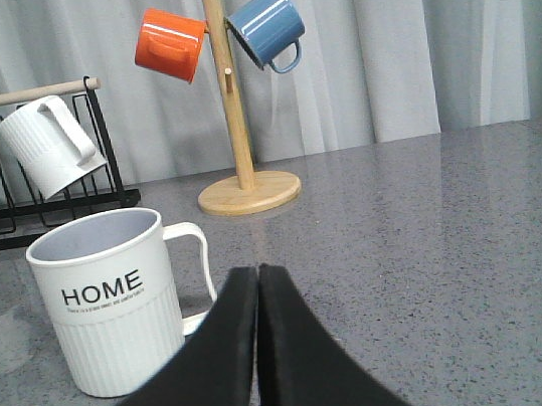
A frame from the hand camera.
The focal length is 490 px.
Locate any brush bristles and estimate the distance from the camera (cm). can't see any brush bristles
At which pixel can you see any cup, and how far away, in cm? (115, 300), 29 cm
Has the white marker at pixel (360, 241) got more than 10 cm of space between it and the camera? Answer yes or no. not visible
